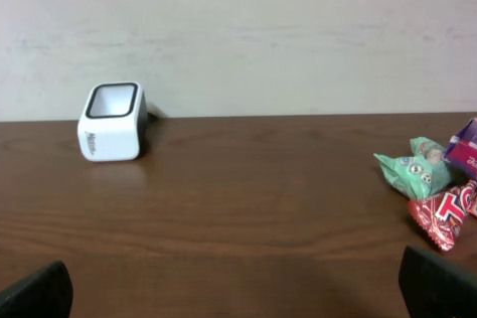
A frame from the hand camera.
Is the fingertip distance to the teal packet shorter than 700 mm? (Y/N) Y
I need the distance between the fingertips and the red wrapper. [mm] Close to 295 mm.
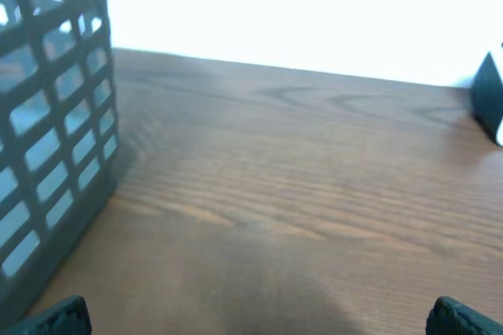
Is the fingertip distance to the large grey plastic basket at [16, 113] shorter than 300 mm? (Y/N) Y
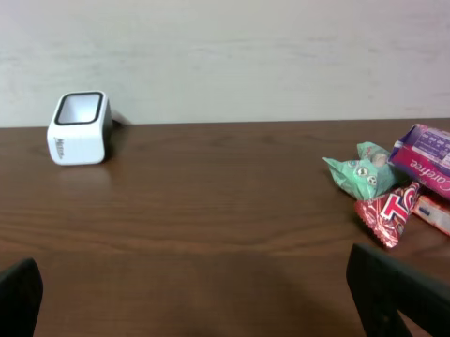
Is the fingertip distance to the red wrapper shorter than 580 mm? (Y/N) Y
